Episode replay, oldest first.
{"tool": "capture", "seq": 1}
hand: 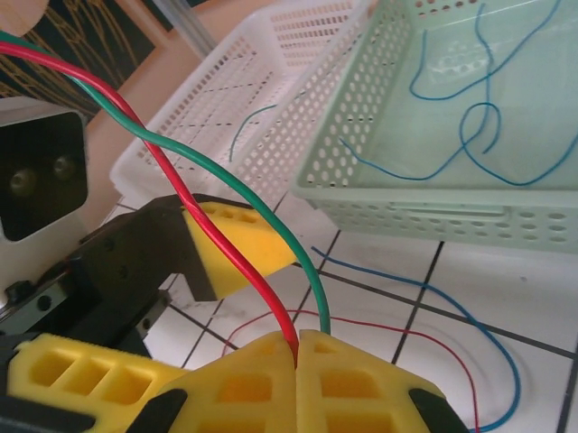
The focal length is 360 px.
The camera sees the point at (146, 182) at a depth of 50.5 centimetres.
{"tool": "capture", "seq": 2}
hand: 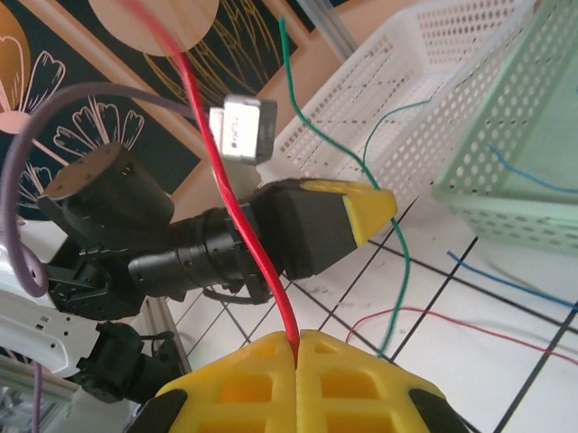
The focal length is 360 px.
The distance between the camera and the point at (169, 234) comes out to 26.1 centimetres.
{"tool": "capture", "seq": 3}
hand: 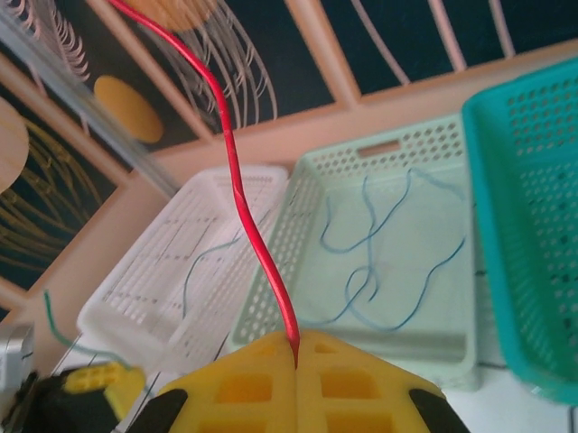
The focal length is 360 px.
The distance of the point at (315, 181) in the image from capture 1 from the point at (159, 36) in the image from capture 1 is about 65.7 centimetres.
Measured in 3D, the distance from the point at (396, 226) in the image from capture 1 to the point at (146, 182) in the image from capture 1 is 36.2 centimetres.
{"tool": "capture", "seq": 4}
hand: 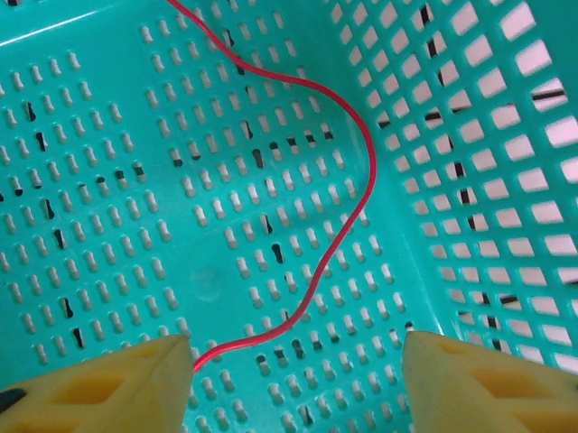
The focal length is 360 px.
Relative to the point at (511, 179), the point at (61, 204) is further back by 5.1 centimetres.
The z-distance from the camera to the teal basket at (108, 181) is 16.6 centimetres.
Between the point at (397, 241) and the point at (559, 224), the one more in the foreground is the point at (559, 224).
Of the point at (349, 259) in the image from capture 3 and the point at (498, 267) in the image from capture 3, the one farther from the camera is the point at (349, 259) in the image from capture 3.
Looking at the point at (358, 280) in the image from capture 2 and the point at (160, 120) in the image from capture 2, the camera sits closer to the point at (358, 280) in the image from capture 2.
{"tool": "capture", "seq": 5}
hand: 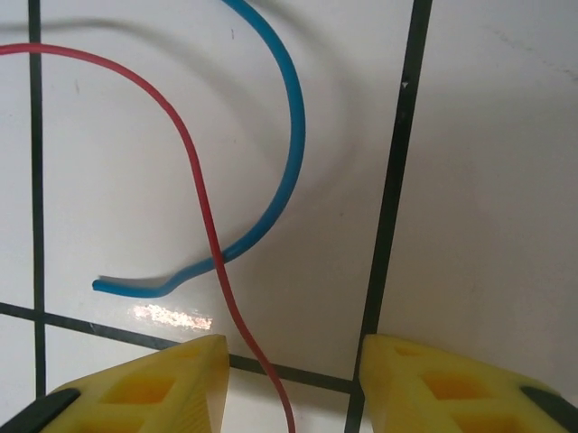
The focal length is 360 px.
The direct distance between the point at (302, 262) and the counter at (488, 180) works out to 4.7 centimetres.
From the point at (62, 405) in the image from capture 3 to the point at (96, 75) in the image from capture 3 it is 69.7 centimetres.
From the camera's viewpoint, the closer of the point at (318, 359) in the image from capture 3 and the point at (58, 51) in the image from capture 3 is the point at (318, 359) in the image from capture 3.
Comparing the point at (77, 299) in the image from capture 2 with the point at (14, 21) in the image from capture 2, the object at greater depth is the point at (14, 21) in the image from capture 2.
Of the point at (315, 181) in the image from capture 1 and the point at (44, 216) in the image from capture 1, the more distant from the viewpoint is the point at (315, 181) in the image from capture 1.
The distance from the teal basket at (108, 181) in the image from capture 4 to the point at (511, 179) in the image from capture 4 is 16.4 centimetres.
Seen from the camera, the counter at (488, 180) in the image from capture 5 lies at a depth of 8.0 centimetres.
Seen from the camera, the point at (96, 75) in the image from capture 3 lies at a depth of 75.8 centimetres.
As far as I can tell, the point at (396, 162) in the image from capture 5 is 8.3 centimetres from the camera.
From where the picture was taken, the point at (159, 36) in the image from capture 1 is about 77.4 centimetres away.
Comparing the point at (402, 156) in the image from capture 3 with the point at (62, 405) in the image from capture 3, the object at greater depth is the point at (402, 156) in the image from capture 3.
